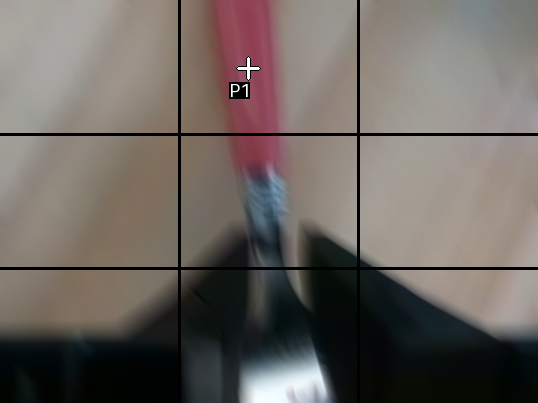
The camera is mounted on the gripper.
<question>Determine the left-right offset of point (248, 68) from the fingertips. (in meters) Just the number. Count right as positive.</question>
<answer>-0.009</answer>
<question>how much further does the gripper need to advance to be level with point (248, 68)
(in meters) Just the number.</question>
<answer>0.013</answer>
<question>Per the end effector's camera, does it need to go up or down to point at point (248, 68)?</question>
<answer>up</answer>
